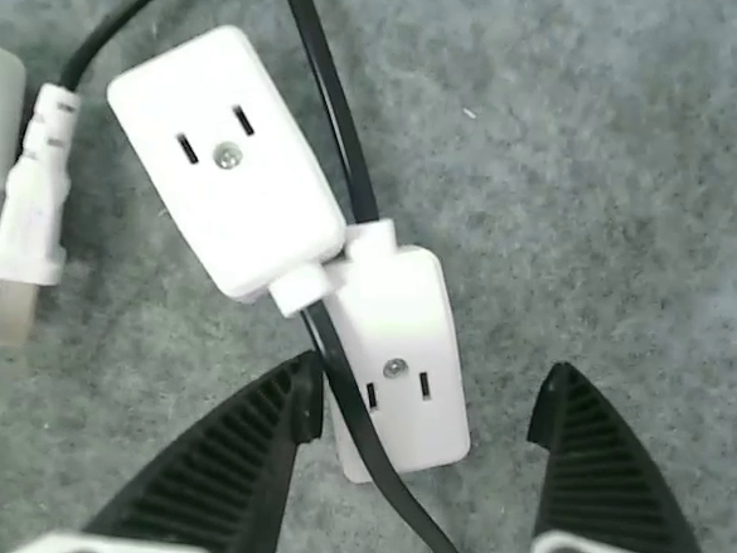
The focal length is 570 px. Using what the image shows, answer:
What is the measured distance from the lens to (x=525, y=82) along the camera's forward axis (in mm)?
134

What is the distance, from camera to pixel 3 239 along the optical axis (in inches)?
4.41

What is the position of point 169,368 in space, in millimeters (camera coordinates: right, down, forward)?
(-48, 22, 136)

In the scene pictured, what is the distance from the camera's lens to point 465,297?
14.0 centimetres

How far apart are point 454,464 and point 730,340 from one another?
7.8cm

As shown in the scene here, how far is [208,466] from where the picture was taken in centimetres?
9.3

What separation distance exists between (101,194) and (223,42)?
0.046 meters

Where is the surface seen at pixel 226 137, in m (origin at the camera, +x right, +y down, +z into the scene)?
(-0.028, -0.027, 0.111)

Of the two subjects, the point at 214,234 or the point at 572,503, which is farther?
the point at 214,234

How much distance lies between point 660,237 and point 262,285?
9.8cm

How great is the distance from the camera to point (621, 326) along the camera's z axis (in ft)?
0.472

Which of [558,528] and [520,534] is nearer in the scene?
[558,528]

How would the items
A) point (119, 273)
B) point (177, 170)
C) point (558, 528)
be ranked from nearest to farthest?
point (558, 528), point (177, 170), point (119, 273)

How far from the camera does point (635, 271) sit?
0.142 metres

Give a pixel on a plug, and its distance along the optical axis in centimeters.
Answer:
[27, 231], 11.3 centimeters

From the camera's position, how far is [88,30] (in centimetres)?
12.5

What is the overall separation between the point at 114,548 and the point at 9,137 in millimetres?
87

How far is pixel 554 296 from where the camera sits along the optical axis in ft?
0.464
